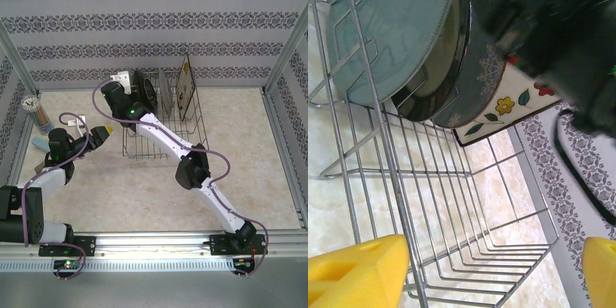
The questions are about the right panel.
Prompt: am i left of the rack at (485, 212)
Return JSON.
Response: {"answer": false}

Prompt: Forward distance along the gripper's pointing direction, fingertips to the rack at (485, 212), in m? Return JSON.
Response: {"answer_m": 0.337}

